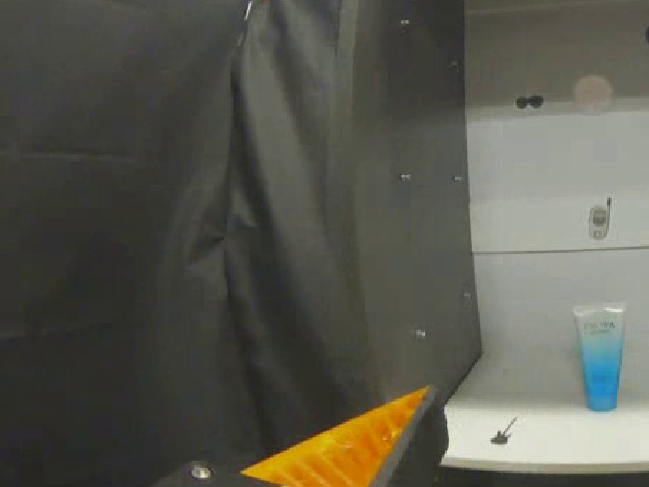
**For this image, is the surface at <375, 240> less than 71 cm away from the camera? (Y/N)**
Y

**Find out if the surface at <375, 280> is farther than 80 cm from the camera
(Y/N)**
N

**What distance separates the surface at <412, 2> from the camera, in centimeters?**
about 42.6 cm

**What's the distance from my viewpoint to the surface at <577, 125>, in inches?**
about 19.4 in

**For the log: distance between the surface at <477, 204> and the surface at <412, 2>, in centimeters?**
about 29.8 cm

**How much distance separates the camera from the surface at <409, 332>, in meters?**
about 0.427 m

